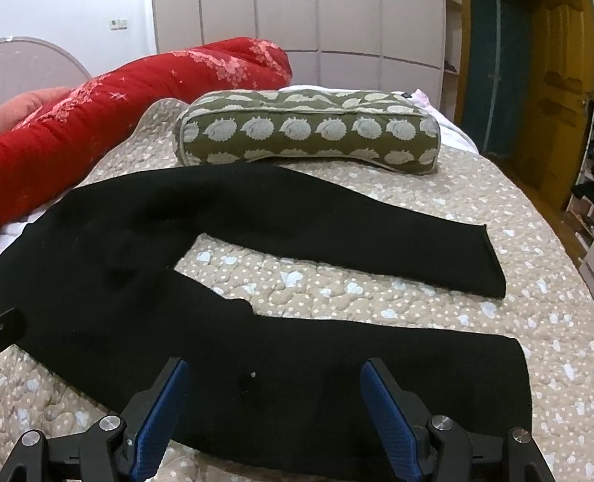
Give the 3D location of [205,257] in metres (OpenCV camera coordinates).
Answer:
(-0.082, 0.014, 0.257)

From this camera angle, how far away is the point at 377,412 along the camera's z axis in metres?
0.091

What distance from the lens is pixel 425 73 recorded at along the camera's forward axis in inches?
65.79

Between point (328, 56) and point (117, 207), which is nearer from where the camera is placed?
point (117, 207)

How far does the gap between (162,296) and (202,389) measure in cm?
8.1

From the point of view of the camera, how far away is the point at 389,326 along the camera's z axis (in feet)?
0.617

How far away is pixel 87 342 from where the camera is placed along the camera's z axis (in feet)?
0.526

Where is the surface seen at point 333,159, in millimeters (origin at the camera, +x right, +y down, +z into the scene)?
(57, -125, 440)

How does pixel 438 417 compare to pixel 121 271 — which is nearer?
pixel 438 417

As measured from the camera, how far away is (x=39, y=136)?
0.346m

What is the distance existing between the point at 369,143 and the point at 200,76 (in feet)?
1.781

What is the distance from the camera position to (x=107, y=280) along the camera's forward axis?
0.681 feet

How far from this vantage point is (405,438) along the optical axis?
6.6cm

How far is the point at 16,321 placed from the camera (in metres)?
0.108

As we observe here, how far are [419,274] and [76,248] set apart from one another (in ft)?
1.073

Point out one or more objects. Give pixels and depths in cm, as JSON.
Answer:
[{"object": "olive patterned cushion", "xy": [306, 134], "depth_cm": 39.1}]

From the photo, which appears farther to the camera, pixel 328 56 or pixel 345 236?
pixel 328 56

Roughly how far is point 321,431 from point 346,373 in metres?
0.038
